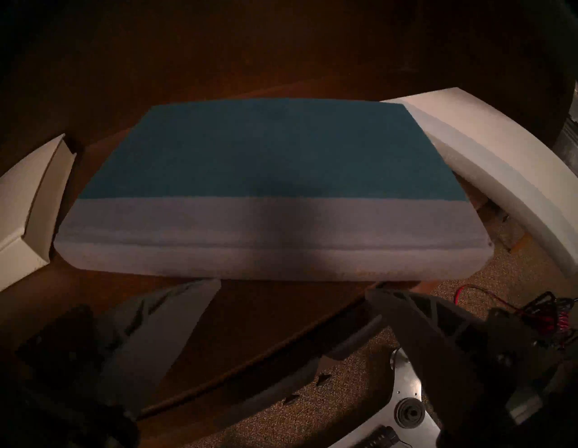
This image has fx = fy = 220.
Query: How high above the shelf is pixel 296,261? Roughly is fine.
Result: 1 in
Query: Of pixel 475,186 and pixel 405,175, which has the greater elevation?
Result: pixel 405,175
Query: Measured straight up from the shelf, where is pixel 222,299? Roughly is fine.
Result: 0 in
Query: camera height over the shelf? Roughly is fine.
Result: 4 in
